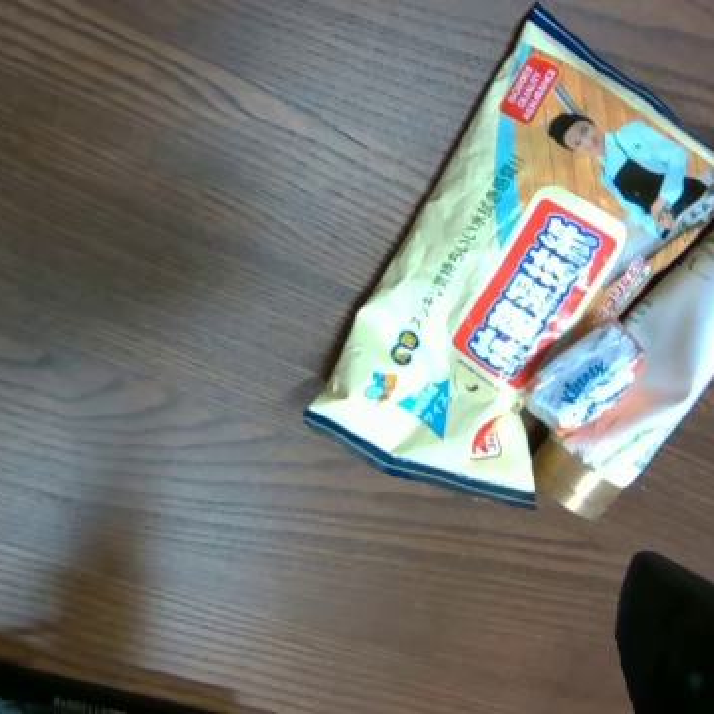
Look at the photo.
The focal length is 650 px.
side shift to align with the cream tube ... 212 millimeters right.
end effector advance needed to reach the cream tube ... 236 millimeters.
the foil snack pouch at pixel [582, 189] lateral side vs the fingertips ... Right.
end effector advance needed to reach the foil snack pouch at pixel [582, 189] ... 256 millimeters.
